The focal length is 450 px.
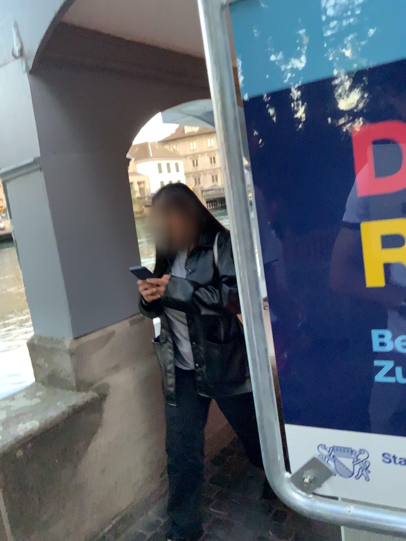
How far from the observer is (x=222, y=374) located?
5.85 feet

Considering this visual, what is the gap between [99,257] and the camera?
79.6 inches

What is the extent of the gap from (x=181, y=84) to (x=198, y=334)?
1.39 meters

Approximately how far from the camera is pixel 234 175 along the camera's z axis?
1.76 feet

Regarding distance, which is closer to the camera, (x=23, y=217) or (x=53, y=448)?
(x=53, y=448)

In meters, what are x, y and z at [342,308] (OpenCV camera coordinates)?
(0.16, 0.05, 0.50)

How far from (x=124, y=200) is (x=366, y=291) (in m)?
1.80

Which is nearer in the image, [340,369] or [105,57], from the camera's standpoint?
[340,369]

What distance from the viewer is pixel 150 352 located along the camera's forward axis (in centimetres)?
223

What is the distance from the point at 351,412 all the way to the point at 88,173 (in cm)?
169

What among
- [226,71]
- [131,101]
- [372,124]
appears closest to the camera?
[372,124]

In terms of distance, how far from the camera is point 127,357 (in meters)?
2.10

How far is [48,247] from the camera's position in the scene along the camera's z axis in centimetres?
188

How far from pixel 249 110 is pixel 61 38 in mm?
1609

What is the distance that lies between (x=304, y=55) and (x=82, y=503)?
190 cm

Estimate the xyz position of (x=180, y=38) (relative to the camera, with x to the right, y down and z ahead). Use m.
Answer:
(-0.11, -1.09, 2.18)

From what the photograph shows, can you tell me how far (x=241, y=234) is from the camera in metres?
0.54

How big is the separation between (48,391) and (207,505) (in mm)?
886

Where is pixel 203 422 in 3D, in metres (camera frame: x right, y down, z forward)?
(0.00, 0.80, 2.27)

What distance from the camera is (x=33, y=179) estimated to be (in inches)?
74.9

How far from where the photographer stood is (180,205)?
5.73 feet

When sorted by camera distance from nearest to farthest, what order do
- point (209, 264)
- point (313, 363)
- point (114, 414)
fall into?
point (313, 363), point (209, 264), point (114, 414)

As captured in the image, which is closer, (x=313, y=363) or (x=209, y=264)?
(x=313, y=363)
